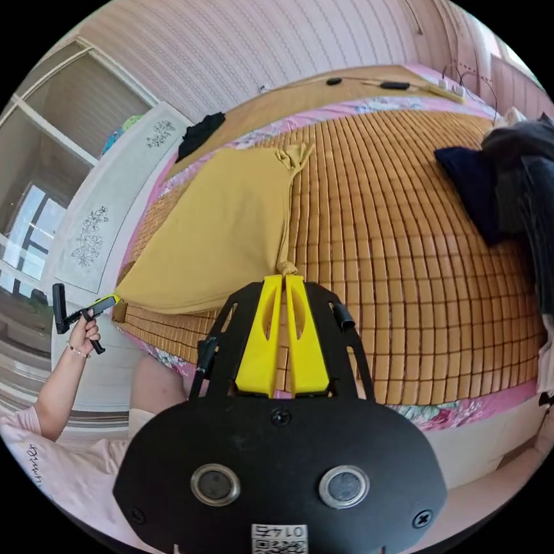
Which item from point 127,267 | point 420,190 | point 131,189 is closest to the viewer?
point 420,190

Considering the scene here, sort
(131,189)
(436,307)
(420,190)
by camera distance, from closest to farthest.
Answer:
1. (436,307)
2. (420,190)
3. (131,189)

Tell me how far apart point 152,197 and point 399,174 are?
4.767 feet

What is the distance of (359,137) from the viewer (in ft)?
1.291

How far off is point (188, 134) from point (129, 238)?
3.158 feet

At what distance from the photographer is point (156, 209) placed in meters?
0.899

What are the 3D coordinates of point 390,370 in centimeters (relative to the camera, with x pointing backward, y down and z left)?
(-21.1, 13.9, -16.6)

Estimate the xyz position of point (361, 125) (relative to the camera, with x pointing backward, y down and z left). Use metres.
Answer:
(-0.411, -0.486, -0.269)

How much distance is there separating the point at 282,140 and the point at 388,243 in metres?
0.556

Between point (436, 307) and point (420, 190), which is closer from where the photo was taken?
point (436, 307)

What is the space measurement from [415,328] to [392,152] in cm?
41.9

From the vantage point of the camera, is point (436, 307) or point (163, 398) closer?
point (436, 307)

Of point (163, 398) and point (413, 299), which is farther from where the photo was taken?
point (163, 398)

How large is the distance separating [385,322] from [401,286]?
0.206ft

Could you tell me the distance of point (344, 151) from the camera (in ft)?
1.302

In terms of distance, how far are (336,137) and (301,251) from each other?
0.408 m

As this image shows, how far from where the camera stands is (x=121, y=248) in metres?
0.941

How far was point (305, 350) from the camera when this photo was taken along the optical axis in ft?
0.226

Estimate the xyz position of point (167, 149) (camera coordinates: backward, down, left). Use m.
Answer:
(-1.149, -1.098, 0.963)

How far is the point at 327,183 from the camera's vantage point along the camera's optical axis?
1.257ft

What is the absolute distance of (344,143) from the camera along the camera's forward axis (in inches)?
16.07

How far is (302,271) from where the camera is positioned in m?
0.334

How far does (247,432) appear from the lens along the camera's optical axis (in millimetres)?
39
